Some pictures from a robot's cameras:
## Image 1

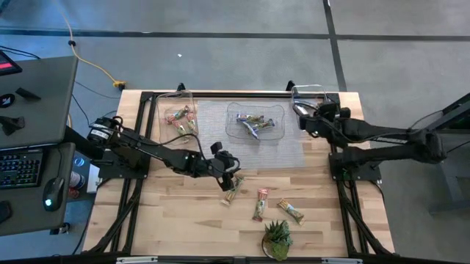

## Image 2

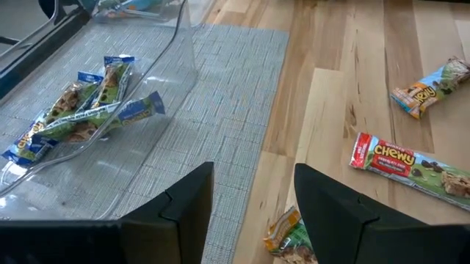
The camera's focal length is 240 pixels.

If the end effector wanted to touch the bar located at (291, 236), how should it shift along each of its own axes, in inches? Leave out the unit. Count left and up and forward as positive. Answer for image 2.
-1.3, -3.5, 2.3
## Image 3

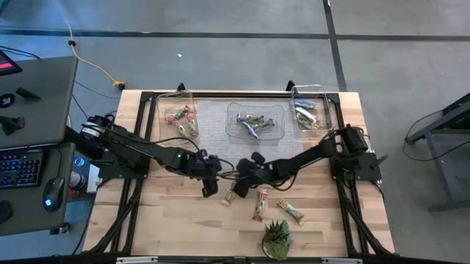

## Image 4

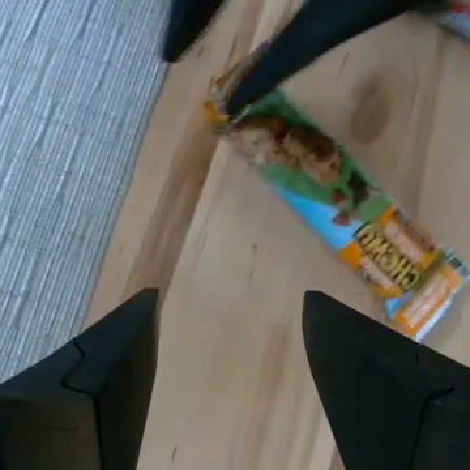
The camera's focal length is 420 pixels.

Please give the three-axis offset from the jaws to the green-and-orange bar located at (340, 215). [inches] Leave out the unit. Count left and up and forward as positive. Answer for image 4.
-1.9, 0.1, 3.0
